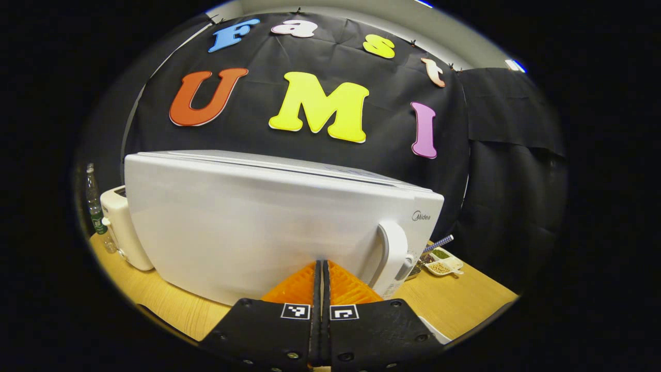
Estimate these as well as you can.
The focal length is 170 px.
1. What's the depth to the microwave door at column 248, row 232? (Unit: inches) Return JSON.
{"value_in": 4.2}
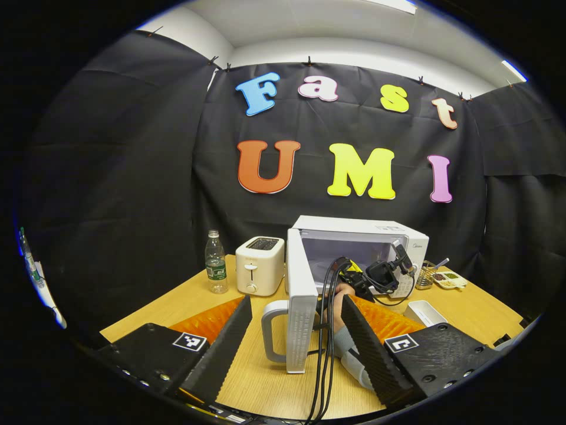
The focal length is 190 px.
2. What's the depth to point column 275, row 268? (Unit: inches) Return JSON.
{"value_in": 20.0}
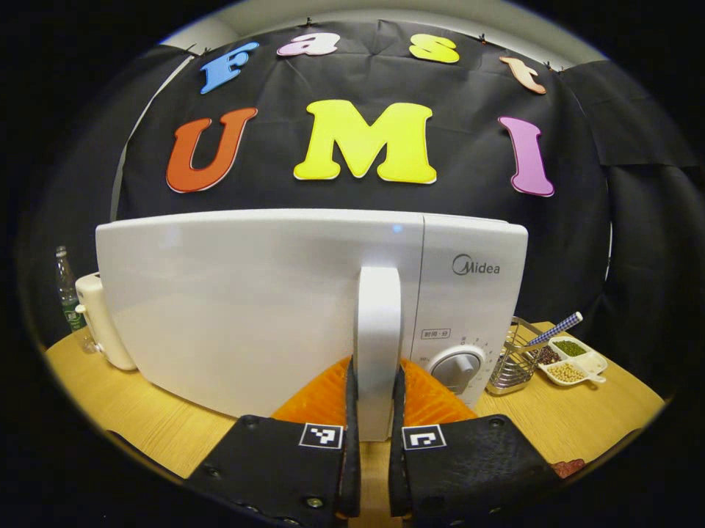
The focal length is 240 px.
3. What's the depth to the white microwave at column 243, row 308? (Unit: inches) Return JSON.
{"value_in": 5.0}
